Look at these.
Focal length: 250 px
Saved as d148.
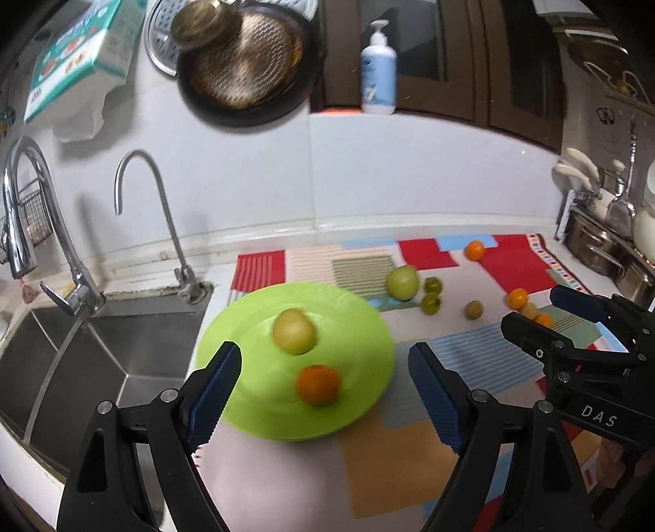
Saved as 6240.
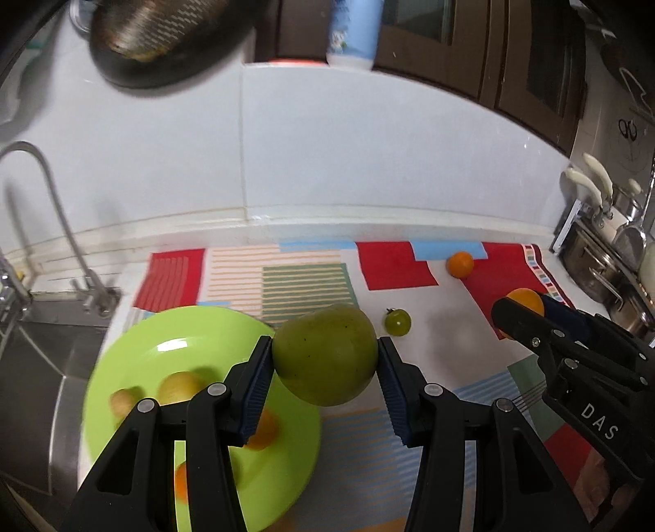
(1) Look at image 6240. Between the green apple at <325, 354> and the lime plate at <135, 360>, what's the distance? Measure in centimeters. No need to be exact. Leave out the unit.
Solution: 21
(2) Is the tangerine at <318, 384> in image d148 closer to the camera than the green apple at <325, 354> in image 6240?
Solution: no
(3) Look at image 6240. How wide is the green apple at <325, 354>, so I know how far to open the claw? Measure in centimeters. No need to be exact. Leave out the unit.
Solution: 5
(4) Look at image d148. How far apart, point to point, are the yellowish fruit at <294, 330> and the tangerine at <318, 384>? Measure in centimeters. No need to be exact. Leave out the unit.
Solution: 6
